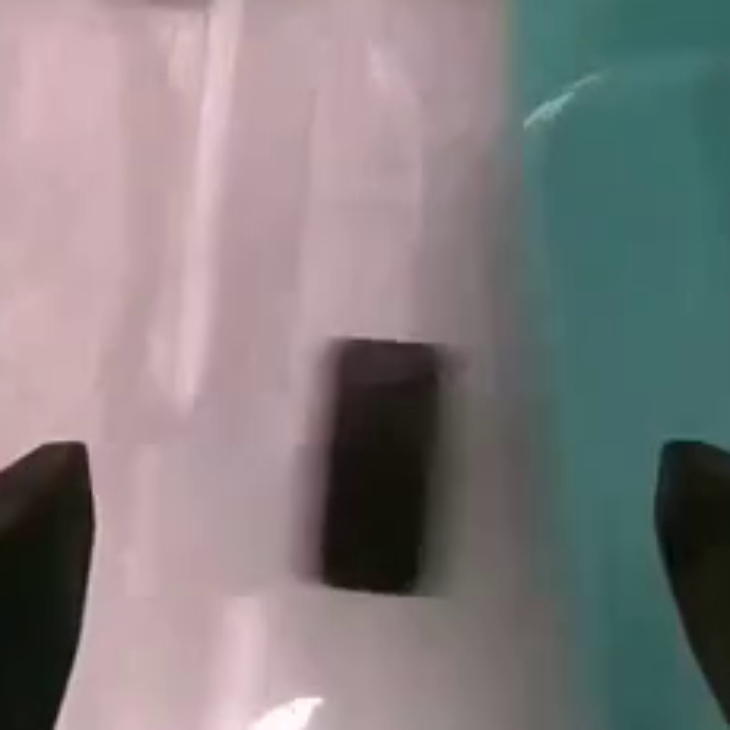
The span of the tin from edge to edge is 34 mm.
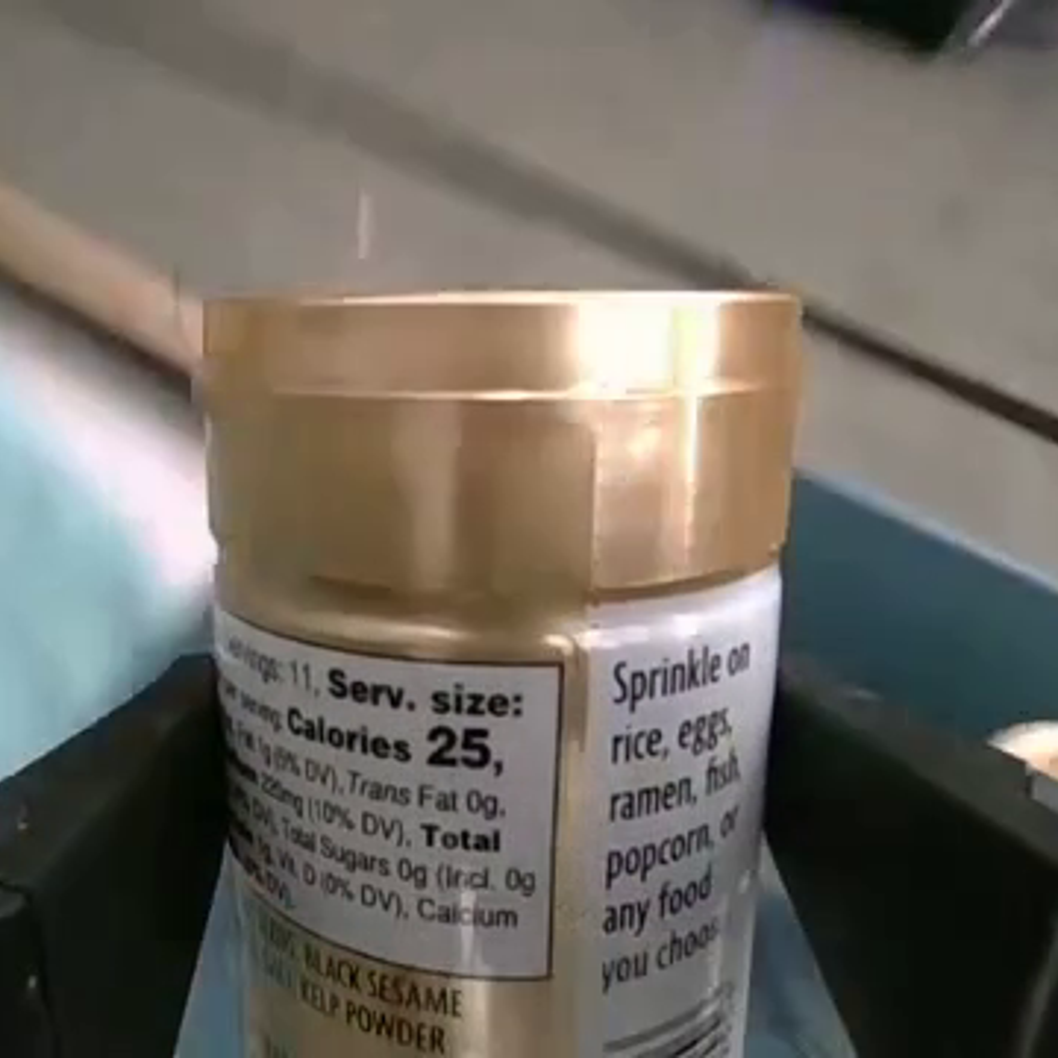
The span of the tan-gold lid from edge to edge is 24 mm.
